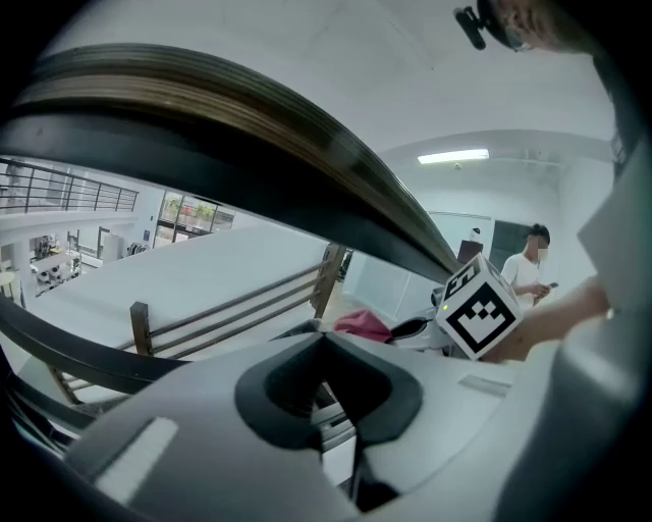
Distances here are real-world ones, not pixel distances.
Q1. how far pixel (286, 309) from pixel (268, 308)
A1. Looks like 20.0 cm.

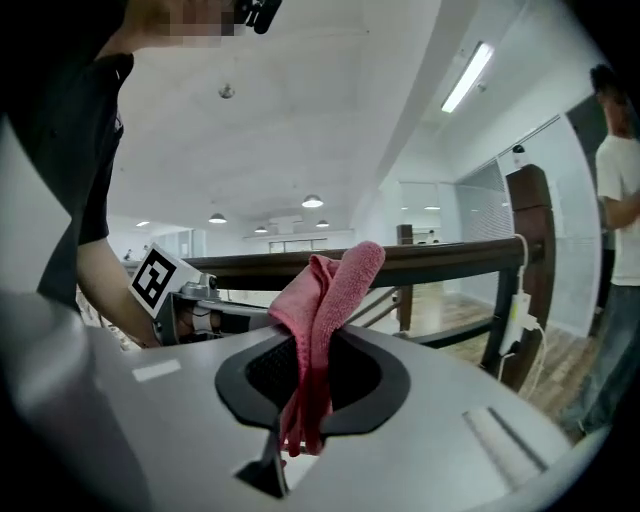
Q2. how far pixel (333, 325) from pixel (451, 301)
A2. Looks like 307.1 cm.

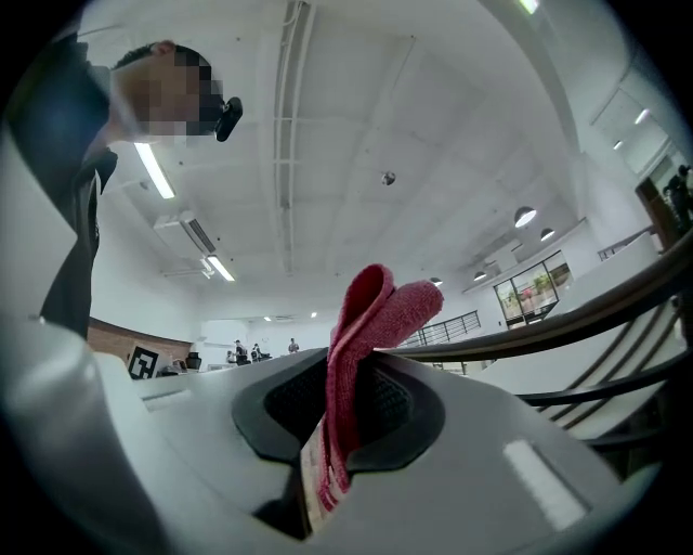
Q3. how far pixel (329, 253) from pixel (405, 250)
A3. Looks like 228.3 cm.

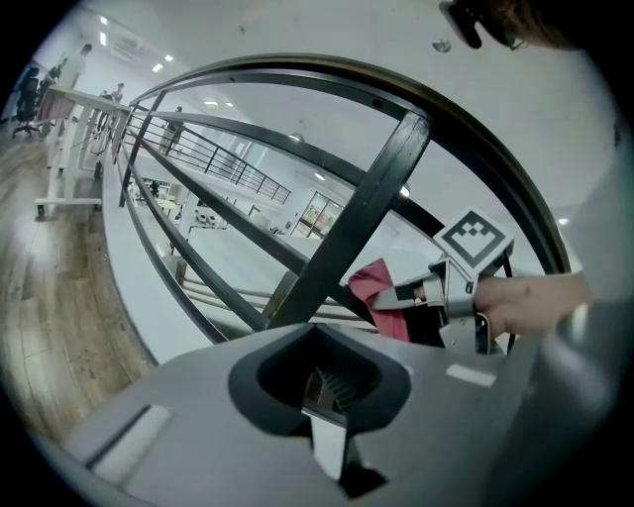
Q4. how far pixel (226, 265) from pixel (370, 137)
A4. Looks like 443.3 cm.

